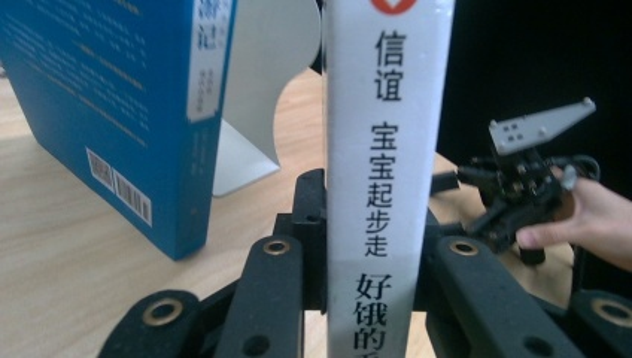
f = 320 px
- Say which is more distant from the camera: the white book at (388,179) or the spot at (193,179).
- the spot at (193,179)
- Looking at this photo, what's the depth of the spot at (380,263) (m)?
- Approximately 0.070 meters.
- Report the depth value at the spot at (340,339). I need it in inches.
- Roughly 3.1 inches.
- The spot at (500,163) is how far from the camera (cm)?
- Approximately 31.6 centimeters.
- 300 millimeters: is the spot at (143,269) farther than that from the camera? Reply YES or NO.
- NO
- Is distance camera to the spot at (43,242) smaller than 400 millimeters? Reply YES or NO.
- YES
